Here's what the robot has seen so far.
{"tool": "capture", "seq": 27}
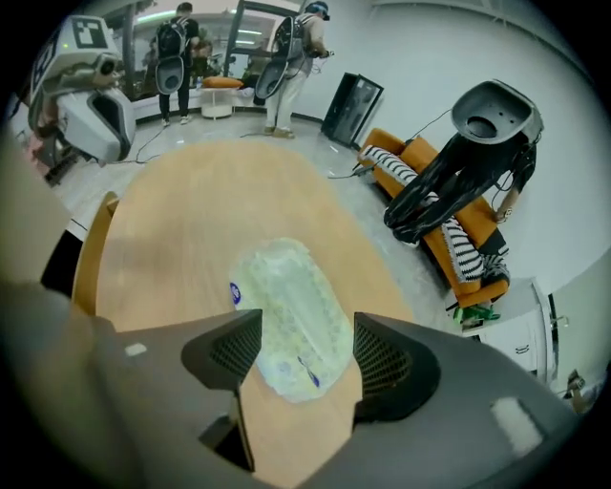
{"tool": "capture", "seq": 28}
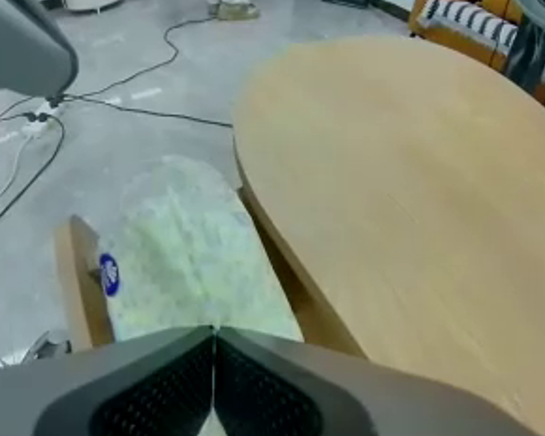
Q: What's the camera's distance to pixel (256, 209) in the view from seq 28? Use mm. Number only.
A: 181
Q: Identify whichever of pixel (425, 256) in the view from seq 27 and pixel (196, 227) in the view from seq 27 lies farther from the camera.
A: pixel (425, 256) in the view from seq 27
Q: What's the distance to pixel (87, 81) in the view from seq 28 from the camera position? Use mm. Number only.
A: 944
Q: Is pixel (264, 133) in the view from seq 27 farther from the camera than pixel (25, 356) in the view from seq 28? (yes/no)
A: Yes
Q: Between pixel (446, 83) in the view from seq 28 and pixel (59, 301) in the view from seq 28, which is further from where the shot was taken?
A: pixel (59, 301) in the view from seq 28
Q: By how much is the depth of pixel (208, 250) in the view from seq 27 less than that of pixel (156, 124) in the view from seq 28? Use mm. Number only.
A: 658
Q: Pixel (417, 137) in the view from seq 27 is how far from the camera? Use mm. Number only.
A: 1089
